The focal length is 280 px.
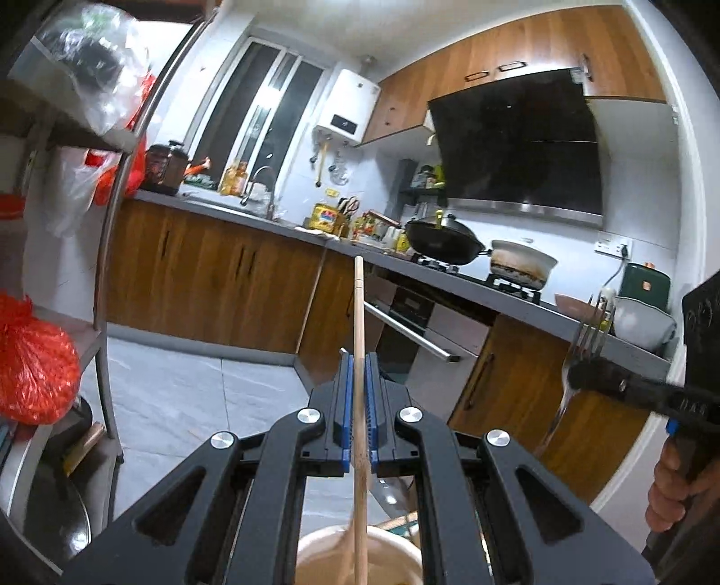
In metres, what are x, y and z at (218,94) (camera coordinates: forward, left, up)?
(1.431, 0.999, 1.463)

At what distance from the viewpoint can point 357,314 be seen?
0.510 feet

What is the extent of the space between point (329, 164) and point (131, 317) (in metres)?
1.638

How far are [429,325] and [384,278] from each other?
1.005ft

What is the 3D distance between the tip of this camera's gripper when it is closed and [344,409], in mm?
46

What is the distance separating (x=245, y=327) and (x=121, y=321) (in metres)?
0.719

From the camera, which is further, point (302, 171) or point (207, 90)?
point (302, 171)

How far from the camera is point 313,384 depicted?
1.349m

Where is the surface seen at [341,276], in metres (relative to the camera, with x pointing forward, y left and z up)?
(1.278, 0.069, 0.085)

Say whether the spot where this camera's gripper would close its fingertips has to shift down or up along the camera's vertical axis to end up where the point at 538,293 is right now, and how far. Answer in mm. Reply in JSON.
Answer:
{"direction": "up", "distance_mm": 41}

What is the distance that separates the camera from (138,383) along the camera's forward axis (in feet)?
2.907

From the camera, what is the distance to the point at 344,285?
4.085 ft

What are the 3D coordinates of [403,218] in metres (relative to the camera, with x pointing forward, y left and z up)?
(1.843, -0.328, 0.534)

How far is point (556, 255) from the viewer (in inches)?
36.96

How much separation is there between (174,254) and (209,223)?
23.3 centimetres

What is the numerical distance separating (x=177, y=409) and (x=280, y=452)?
1152 mm

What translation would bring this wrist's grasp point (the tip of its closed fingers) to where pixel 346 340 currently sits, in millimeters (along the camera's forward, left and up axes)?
(1012, 42, -154)

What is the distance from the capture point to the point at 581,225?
83.6 centimetres

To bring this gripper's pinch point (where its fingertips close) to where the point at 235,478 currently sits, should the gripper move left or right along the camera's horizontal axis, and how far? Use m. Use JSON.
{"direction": "left", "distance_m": 0.033}

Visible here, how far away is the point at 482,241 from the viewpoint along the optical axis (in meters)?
1.295

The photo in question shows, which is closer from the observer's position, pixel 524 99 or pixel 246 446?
pixel 246 446

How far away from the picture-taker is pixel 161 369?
1.056 m

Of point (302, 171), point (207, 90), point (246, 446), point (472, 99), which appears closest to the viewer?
point (246, 446)

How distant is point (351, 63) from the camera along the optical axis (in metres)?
1.676

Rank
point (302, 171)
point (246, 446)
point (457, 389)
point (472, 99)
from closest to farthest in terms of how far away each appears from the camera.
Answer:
point (246, 446) → point (457, 389) → point (472, 99) → point (302, 171)

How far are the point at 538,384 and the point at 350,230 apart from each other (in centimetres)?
158.3

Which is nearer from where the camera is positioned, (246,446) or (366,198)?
(246,446)
